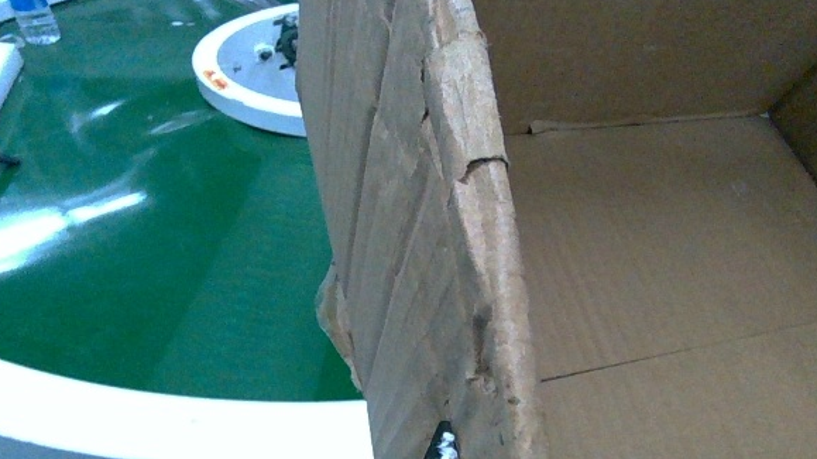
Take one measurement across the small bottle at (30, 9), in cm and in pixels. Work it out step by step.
True span ≈ 5.9 cm
Edges: (16, 16), (47, 3)
Span in pixels = √((47 - 16)² + (16 - 3)²) = 34 px
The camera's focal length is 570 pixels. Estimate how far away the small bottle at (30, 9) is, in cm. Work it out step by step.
Distance = focal length × true span / span in pixels = 570 × 5.9 / 34 = 98.9 cm
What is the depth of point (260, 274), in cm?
62.5
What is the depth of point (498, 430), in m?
0.07
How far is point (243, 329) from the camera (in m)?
0.56
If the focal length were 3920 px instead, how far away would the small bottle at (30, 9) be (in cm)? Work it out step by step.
Distance = focal length × true span / span in pixels = 3920 × 5.9 / 34 = 680.2 cm
